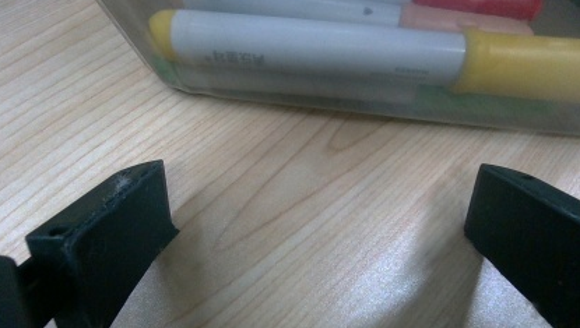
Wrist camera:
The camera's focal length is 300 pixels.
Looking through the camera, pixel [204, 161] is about 4.2 in away.
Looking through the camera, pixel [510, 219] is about 2.8 in away.
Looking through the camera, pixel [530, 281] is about 2.7 in away.
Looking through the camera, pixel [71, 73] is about 4.8 in away.
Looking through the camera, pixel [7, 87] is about 4.7 in away.
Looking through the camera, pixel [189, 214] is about 3.9 in away.
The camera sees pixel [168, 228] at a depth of 3.5 in.
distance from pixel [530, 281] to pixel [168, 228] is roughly 3.6 in
